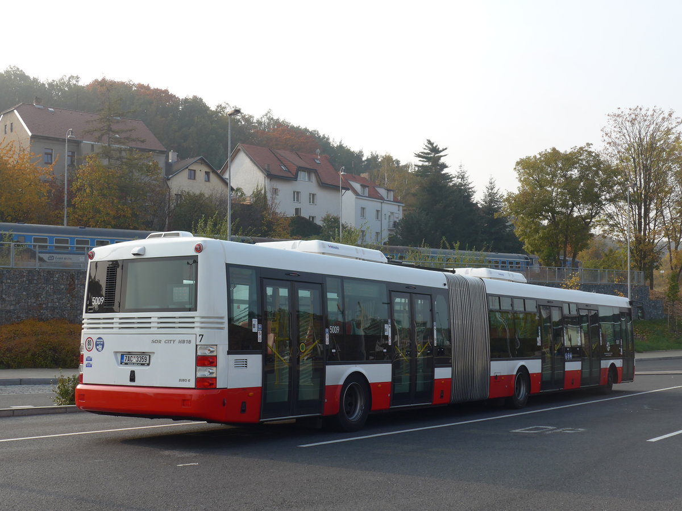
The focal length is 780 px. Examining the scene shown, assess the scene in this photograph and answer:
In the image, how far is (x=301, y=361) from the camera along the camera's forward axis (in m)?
11.4

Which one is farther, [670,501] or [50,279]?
[50,279]

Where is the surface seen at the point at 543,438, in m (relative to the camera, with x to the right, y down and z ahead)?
(3.18, 2.88, 12.24)

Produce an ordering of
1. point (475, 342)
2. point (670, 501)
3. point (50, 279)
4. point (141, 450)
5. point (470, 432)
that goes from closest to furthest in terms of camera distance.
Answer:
1. point (670, 501)
2. point (141, 450)
3. point (470, 432)
4. point (475, 342)
5. point (50, 279)

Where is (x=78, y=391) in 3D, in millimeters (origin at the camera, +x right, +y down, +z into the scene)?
(-3619, 1874, 10695)

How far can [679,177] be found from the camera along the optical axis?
62.0 metres

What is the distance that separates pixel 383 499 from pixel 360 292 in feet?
19.4

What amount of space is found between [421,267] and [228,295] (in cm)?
606

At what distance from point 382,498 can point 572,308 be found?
1463 cm

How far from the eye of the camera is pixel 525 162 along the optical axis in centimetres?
6456

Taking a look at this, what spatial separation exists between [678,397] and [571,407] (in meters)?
4.58

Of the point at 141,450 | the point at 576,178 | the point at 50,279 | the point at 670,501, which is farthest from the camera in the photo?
the point at 576,178

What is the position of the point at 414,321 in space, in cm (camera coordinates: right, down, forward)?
(138, 123, 1452)

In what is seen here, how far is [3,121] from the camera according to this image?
78.9 metres

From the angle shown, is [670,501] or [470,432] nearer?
[670,501]

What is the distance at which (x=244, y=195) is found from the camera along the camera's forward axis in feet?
252

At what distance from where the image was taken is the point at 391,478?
847 cm

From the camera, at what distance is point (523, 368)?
1828cm

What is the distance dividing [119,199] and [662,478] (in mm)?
57685

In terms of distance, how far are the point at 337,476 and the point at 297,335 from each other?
3.30 meters

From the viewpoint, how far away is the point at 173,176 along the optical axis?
3086 inches

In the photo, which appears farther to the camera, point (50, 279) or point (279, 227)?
point (279, 227)

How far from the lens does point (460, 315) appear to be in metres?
16.1
